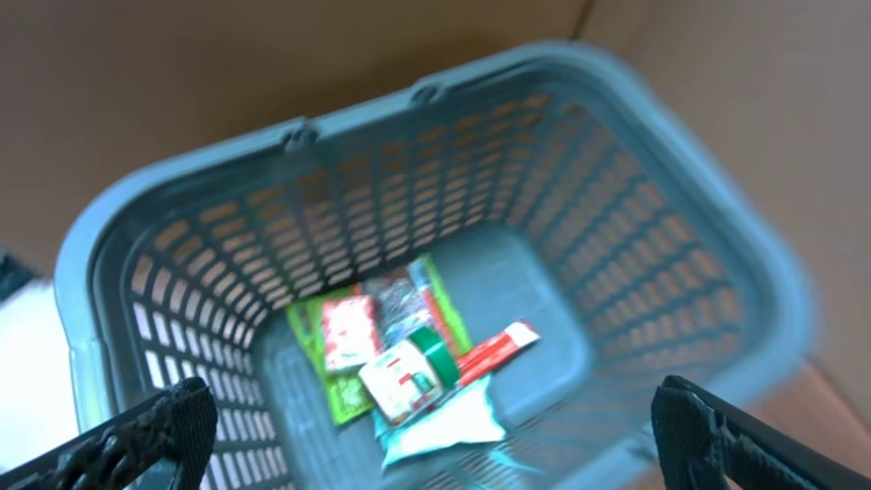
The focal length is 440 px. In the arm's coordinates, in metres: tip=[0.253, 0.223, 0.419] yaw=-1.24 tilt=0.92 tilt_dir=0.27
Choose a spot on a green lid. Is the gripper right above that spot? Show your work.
Green lid: at (425, 338)
Spot straight below the gripper: (402, 452)
Gap right in the picture ≈ 0.017 m
Gap up in the picture ≈ 0.102 m
Picture right, in the arm's axes = (cos(yaw), sin(yaw)) = (cos(-1.24), sin(-1.24)) = (0.325, -0.946)
Picture up, in the arm's axes = (-sin(yaw), cos(yaw)) = (0.946, 0.325)
Move = gap right × picture right + gap up × picture up = 0.017 × (0.325, -0.946) + 0.102 × (0.946, 0.325) = (0.102, 0.017) m
Target = tip + move = (0.253, 0.223) + (0.102, 0.017) = (0.355, 0.240) m
Length of the move = √(0.102² + 0.017²) = 0.103 m
Lined up (within 0.02 m)? 0.103 ≥ 0.02, so no
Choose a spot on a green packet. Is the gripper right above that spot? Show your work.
Green packet: at (349, 400)
Spot straight below the gripper: (402, 452)
Gap right in the picture ≈ -0.057 m
Gap up in the picture ≈ 0.049 m
Picture right, in the arm's axes = (cos(yaw), sin(yaw)) = (cos(-1.24), sin(-1.24)) = (0.325, -0.946)
Picture up, in the arm's axes = (-sin(yaw), cos(yaw)) = (0.946, 0.325)
Move = gap right × picture right + gap up × picture up = -0.057 × (0.325, -0.946) + 0.049 × (0.946, 0.325) = (0.028, 0.070) m
Target = tip + move = (0.253, 0.223) + (0.028, 0.070) = (0.281, 0.293) m
Length of the move = √(0.028² + 0.070²) = 0.075 m
Lined up (within 0.02 m)? 0.075 ≥ 0.02, so no
